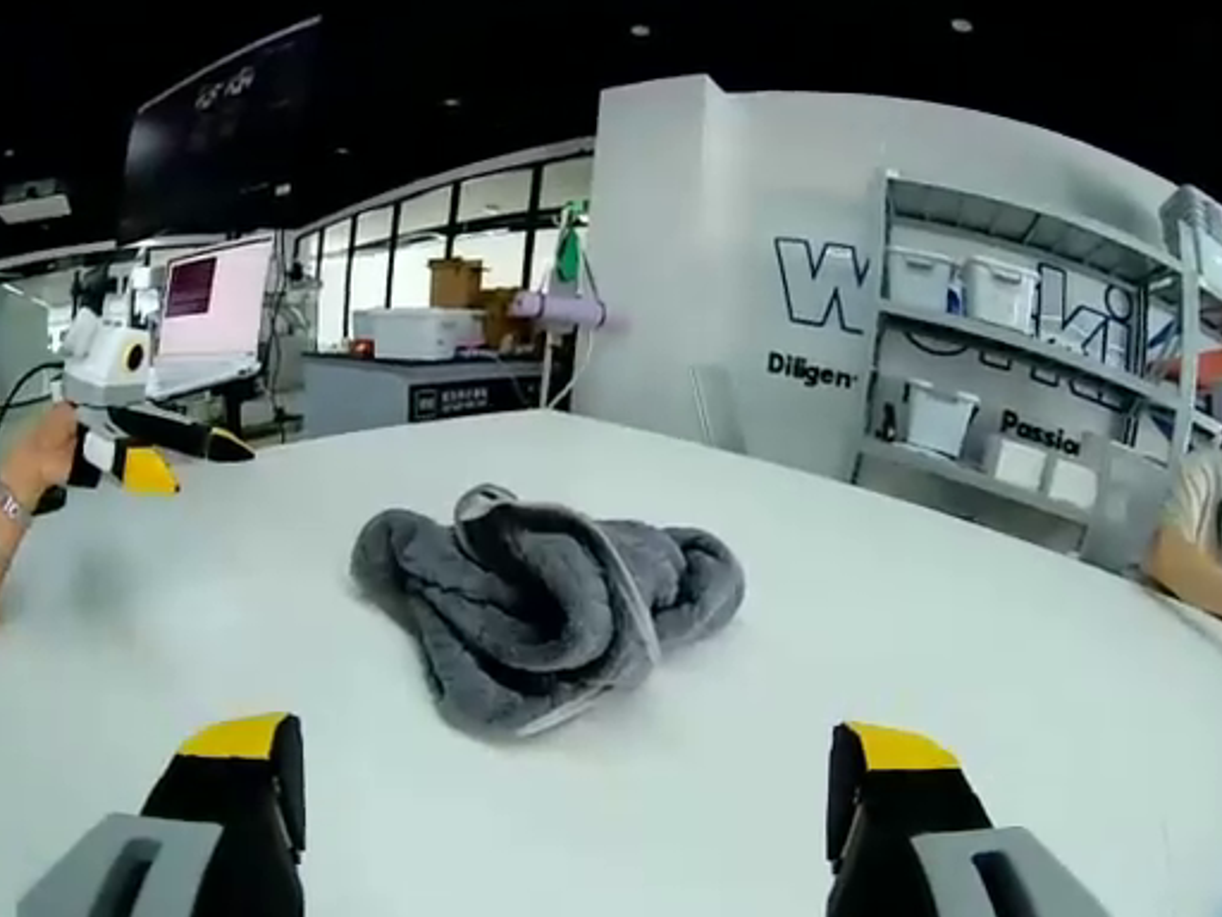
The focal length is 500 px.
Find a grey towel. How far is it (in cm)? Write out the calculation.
Position in the image: (542, 610)
Edges: (508, 493), (607, 692)
Apparent span = √((607 - 508)² + (692 - 493)²) = 222 px
Real span ≈ 14.1 cm
Depth = focal length · real span / apparent span = 500 · 14.1 / 222 = 31.8 cm
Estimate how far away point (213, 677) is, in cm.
25.3
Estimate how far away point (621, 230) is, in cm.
295.1
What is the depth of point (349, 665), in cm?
29.6
